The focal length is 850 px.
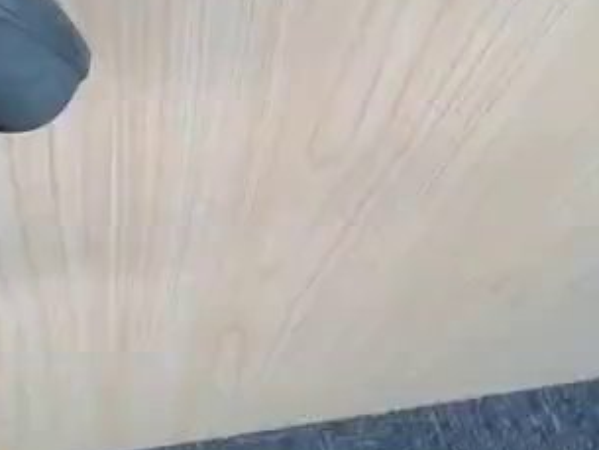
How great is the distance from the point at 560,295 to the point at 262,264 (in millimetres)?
230

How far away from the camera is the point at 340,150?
1.076 feet

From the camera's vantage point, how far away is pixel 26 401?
1.700 ft

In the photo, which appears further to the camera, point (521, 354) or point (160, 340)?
point (521, 354)

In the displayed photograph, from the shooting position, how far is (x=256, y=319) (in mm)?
477

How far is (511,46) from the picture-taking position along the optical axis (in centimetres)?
29.7

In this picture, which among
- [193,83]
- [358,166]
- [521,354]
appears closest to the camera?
[193,83]

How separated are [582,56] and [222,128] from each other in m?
0.119

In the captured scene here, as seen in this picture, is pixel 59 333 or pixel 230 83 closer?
pixel 230 83

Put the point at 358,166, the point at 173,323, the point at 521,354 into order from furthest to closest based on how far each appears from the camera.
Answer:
1. the point at 521,354
2. the point at 173,323
3. the point at 358,166

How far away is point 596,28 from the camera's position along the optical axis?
301 mm

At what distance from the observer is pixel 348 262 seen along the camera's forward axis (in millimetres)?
431

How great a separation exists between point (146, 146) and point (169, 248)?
85 millimetres

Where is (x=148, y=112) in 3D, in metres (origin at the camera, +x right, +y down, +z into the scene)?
(-0.049, -0.036, 0.274)

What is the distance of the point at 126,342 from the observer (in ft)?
1.509

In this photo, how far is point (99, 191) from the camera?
1.014 feet

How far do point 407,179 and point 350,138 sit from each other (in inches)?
1.99

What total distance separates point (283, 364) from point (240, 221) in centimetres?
22.9

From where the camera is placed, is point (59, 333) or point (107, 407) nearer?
point (59, 333)

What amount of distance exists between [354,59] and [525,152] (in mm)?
116

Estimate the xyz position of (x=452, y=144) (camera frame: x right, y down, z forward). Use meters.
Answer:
(0.054, -0.029, 0.346)

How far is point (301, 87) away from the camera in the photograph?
0.934 ft

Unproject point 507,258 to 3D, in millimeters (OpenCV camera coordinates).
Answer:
(102, 19, 475)
